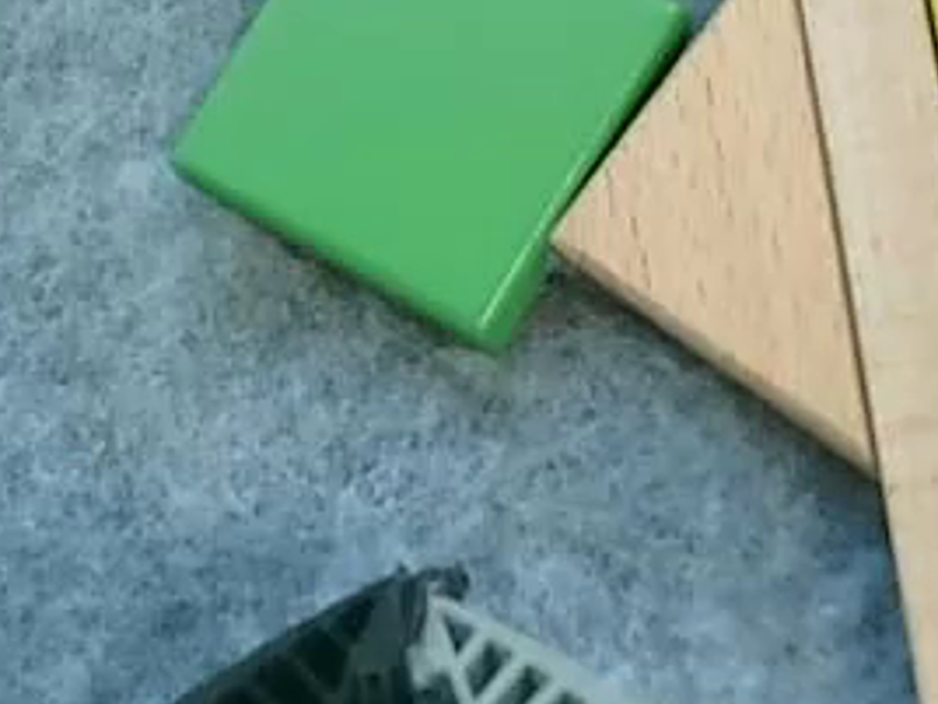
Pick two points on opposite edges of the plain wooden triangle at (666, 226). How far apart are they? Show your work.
Physical size ≈ 2.4 cm
Edge pixels: (554, 245), (827, 199)
Size in pixels = sqrt((827 - 554)^2 + (245 - 199)^2) = 277 px
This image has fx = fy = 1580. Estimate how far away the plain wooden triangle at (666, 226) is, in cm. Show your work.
Depth = focal length * physical size / size in pixels = 1580 * 2.4 / 277 = 13.7 cm
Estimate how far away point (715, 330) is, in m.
0.136
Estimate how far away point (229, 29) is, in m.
0.164
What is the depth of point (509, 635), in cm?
12.0
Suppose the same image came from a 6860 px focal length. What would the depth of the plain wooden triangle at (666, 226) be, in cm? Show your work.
Depth = focal length * physical size / size in pixels = 6860 * 2.4 / 277 = 59.4 cm
